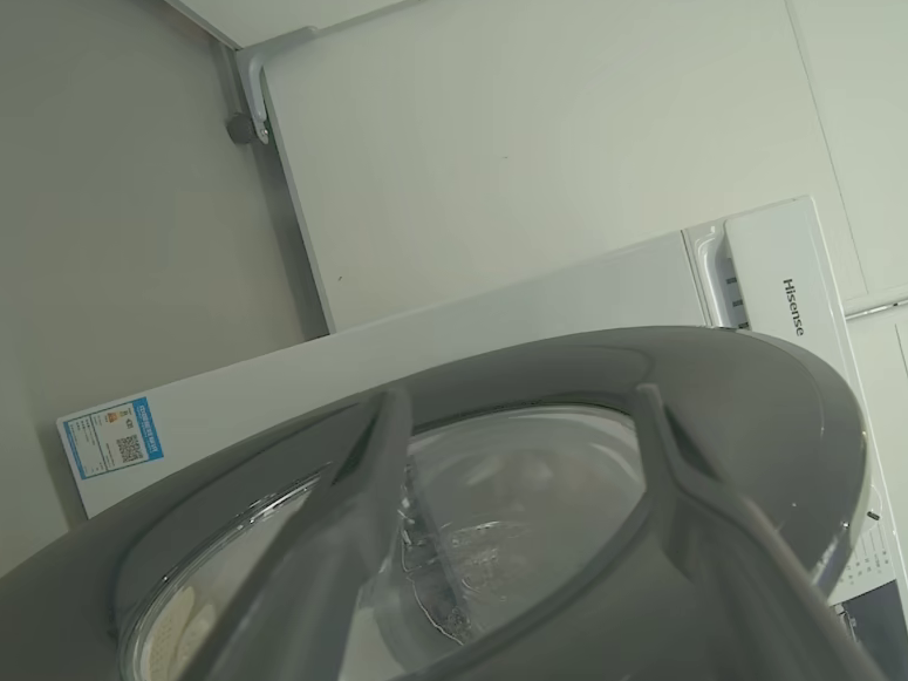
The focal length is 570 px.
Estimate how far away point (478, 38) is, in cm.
97.2
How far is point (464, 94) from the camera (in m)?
0.98
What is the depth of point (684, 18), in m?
0.94
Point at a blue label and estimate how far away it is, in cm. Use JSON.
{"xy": [111, 436], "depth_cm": 51.3}
